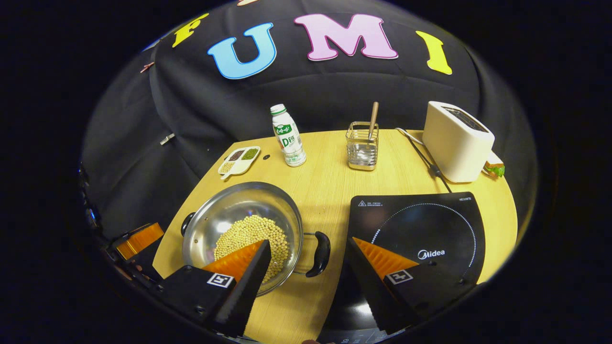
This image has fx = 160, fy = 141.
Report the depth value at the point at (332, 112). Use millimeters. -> 610 millimeters
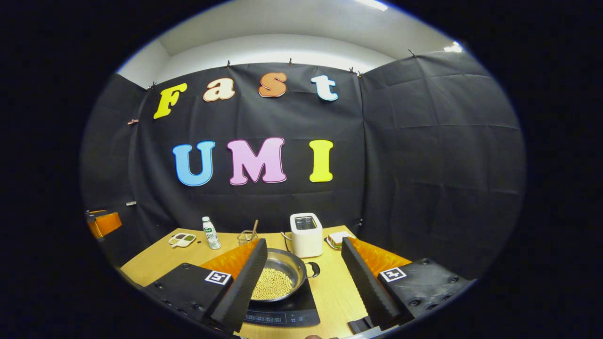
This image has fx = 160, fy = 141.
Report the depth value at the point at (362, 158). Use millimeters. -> 1073 millimeters
